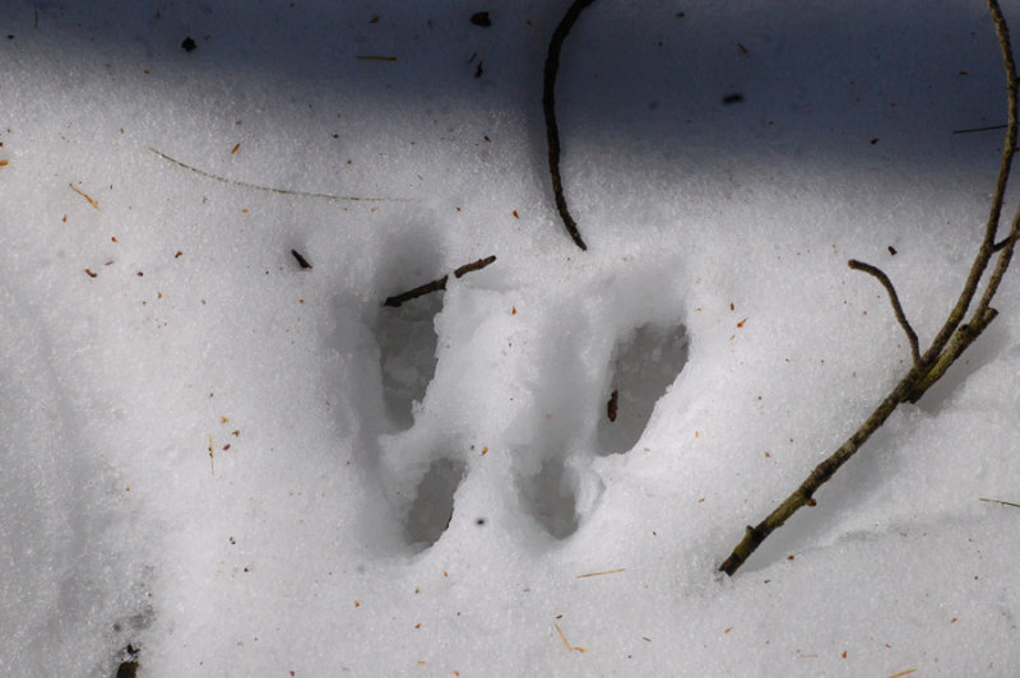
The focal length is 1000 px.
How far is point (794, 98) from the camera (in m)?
0.36
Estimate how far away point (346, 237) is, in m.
0.35
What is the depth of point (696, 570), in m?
0.34
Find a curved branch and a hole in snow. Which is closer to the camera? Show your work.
Curved branch: at (894, 302), depth: about 32.3 cm
Hole in snow: at (639, 382), depth: about 36.2 cm
Depths: 32.3 < 36.2
Closer: curved branch
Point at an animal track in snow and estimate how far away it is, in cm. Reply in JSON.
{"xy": [525, 394], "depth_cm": 34.7}
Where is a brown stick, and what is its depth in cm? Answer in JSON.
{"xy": [436, 283], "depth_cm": 35.4}
